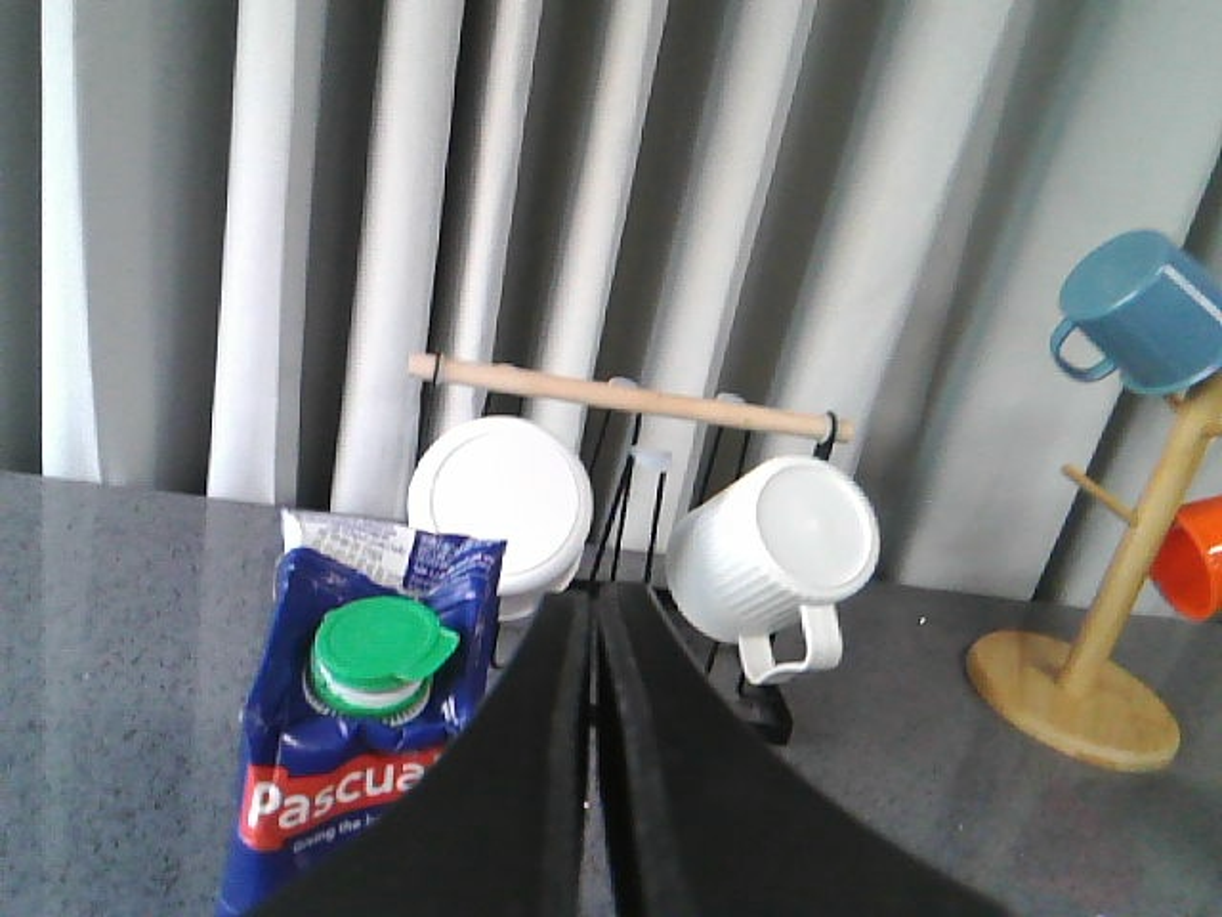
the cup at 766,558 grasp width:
11.4 cm
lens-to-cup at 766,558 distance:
44.5 cm
